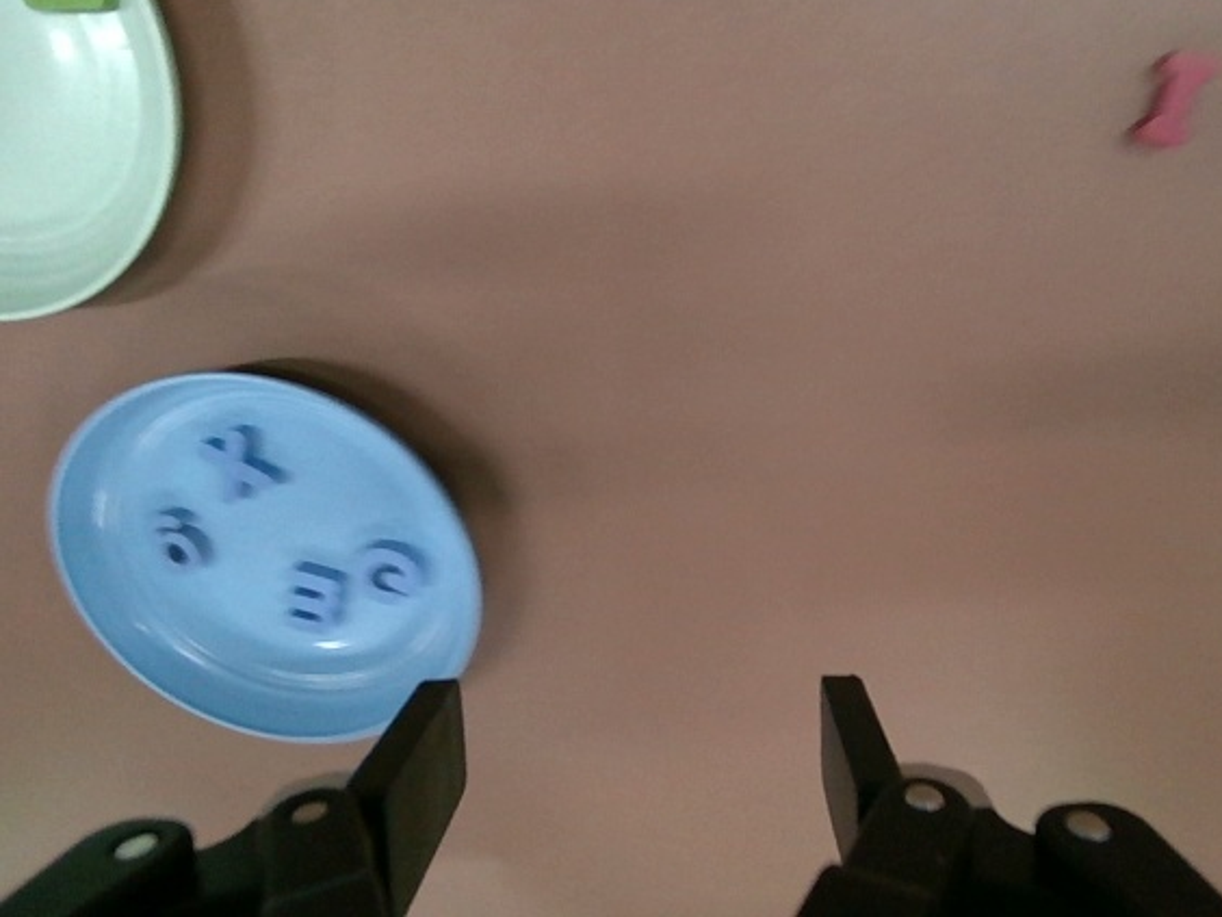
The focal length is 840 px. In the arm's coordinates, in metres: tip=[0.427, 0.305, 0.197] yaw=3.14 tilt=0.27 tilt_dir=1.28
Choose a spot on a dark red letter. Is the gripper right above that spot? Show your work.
Dark red letter: at (1173, 102)
Spot straight below the gripper: (704, 369)
Offset right in the image: about 0.170 m
Offset up in the image: about 0.104 m
Image right, in the arm's axes = (cos(yaw), sin(yaw)) = (cos(3.14), sin(3.14)) = (-1.000, 0.002)
Image up, in the arm's axes = (-sin(yaw), cos(yaw)) = (-0.002, -1.000)
Move = offset right * image right + offset up * image up = 0.170 * (-1.000, 0.002) + 0.104 * (-0.002, -1.000) = (-0.170, -0.104) m
Target = tip + move = (0.427, 0.305) + (-0.170, -0.104) = (0.257, 0.201) m
Length of the move = sqrt((-0.170)^2 + (-0.104)^2) = 0.199 m
Lined up (within 0.02 m)? 0.199 >= 0.02, so no
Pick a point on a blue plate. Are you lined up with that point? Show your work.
Blue plate: at (118, 506)
Spot straight below the gripper: (704, 369)
Offset right in the image: about -0.264 m
Offset up in the image: about -0.063 m
Image right, in the arm's axes = (cos(yaw), sin(yaw)) = (cos(3.14), sin(3.14)) = (-1.000, 0.002)
Image up, in the arm's axes = (-sin(yaw), cos(yaw)) = (-0.002, -1.000)
Move = offset right * image right + offset up * image up = -0.264 * (-1.000, 0.002) + (-0.063) * (-0.002, -1.000) = (0.264, 0.062) m
Target = tip + move = (0.427, 0.305) + (0.264, 0.062) = (0.691, 0.367) m
Length of the move = sqrt(0.264^2 + 0.062^2) = 0.271 m
Lined up (within 0.02 m)? 0.271 >= 0.02, so no
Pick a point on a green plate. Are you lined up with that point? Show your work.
Green plate: at (87, 161)
Spot straight below the gripper: (704, 369)
Offset right in the image: about -0.239 m
Offset up in the image: about 0.086 m
Image right, in the arm's axes = (cos(yaw), sin(yaw)) = (cos(3.14), sin(3.14)) = (-1.000, 0.002)
Image up, in the arm's axes = (-sin(yaw), cos(yaw)) = (-0.002, -1.000)
Move = offset right * image right + offset up * image up = -0.239 * (-1.000, 0.002) + 0.086 * (-0.002, -1.000) = (0.239, -0.086) m
Target = tip + move = (0.427, 0.305) + (0.239, -0.086) = (0.666, 0.219) m
Length of the move = sqrt(0.239^2 + (-0.086)^2) = 0.254 m
Lined up (within 0.02 m)? 0.254 >= 0.02, so no
